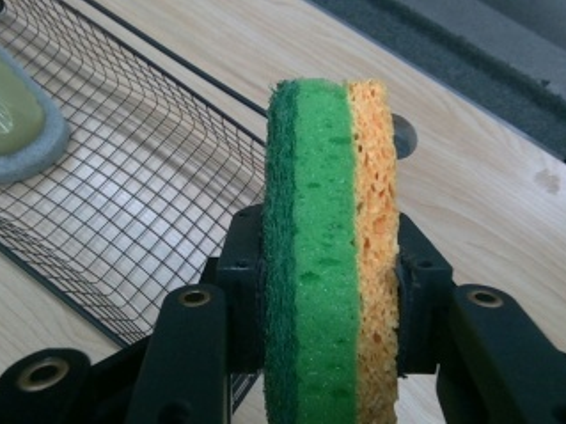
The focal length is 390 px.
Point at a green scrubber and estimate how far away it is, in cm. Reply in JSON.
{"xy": [309, 249], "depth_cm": 7.4}
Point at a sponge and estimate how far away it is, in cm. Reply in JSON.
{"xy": [330, 212], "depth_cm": 7.6}
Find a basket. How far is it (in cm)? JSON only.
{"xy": [109, 226], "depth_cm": 29.3}
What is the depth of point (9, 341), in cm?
25.8
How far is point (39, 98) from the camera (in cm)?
30.0
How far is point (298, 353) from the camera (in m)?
0.07
